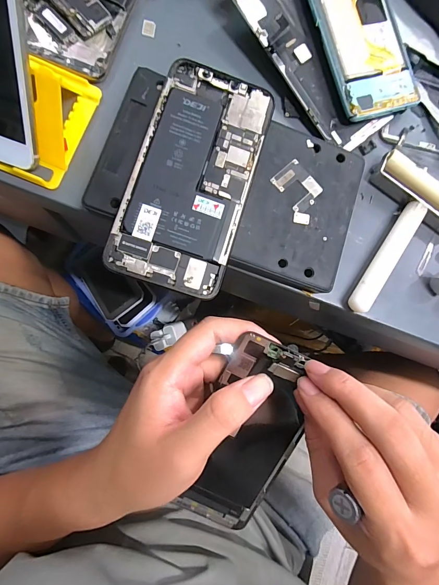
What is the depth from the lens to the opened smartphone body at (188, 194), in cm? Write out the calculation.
Opposite edges: (224, 74), (154, 284)
True span parallel to the image plane ~ 14.7 cm
Apparent span = sqrt((224 - 154)**2 + (284 - 74)**2) = 221 px
Focal length ~ 310 px
Depth = focal length * true span / apparent span = 310 * 14.7 / 221 = 20.6 cm
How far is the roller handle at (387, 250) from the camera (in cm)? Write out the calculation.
Opposite edges: (420, 202), (354, 312)
True span parallel to the image plane ~ 9.8 cm
Apparent span = sqrt((420 - 354)**2 + (312 - 202)**2) = 128 px
Depth = focal length * true span / apparent span = 310 * 9.8 / 128 = 23.7 cm
